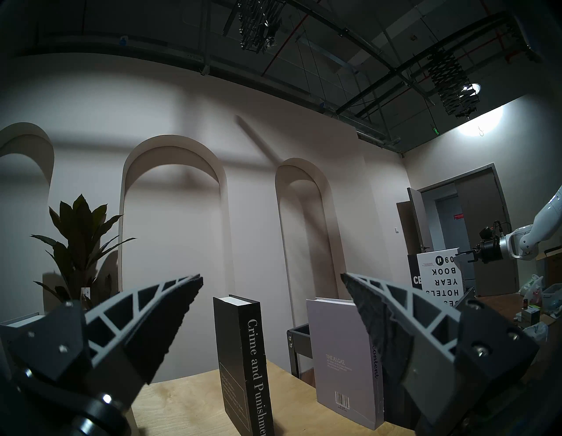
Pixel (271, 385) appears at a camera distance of 52 centimetres.
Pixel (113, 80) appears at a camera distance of 150 centimetres.
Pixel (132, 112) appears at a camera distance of 154 centimetres.
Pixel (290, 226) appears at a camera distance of 230 centimetres.
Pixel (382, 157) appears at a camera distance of 387 centimetres.
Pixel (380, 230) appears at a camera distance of 282 centimetres.
